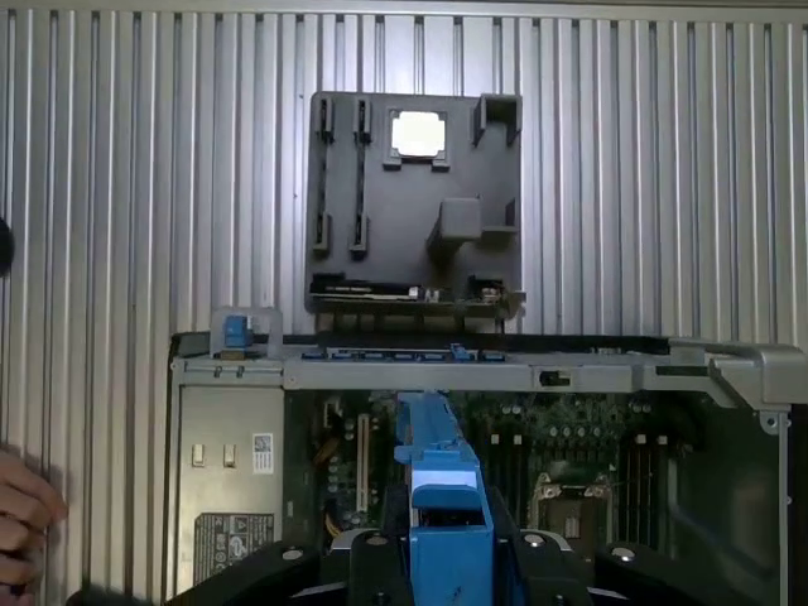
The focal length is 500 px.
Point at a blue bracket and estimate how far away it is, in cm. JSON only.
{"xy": [450, 556], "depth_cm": 10.2}
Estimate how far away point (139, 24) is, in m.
0.490
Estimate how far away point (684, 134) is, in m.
0.494
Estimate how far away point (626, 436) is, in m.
0.467
